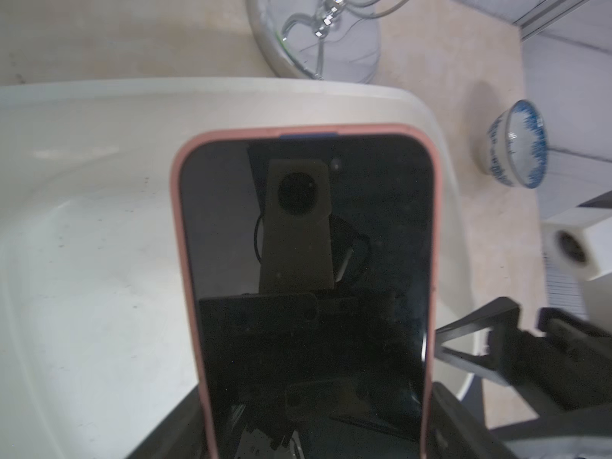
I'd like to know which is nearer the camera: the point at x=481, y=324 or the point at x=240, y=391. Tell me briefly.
It's the point at x=240, y=391.
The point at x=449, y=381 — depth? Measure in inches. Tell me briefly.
I'd say 9.3 in.
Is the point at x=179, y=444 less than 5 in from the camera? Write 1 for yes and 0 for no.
1
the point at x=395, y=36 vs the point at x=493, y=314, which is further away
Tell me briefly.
That would be the point at x=395, y=36.
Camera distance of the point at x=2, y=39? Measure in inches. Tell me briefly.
Somewhere near 6.4 in.
